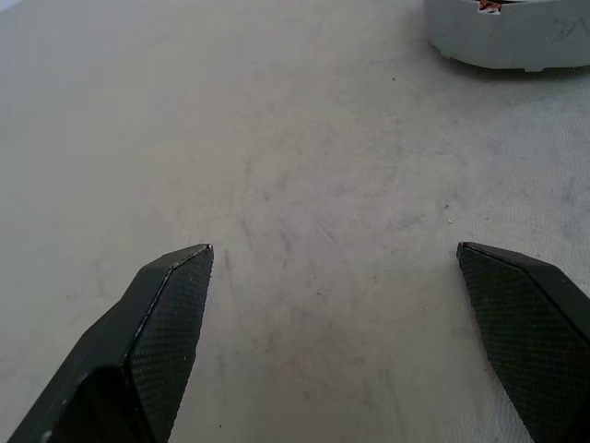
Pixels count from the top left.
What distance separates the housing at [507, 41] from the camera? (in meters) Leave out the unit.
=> 0.127
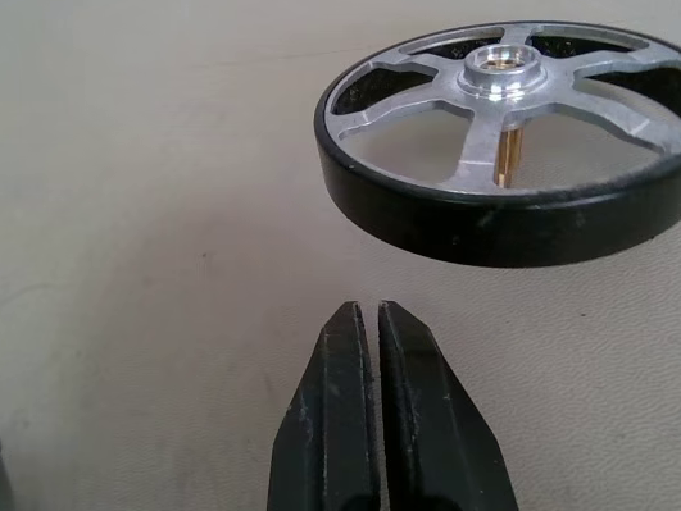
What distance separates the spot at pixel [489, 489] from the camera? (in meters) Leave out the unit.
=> 0.063
